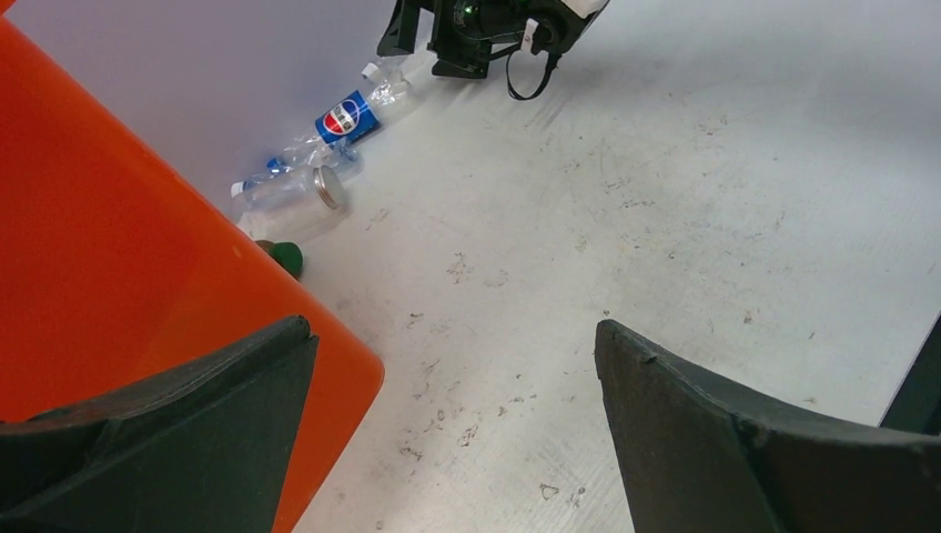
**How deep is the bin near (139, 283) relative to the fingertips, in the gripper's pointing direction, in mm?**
Estimated 68 mm.

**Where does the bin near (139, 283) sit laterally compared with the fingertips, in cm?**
It comes to 16.6 cm left.

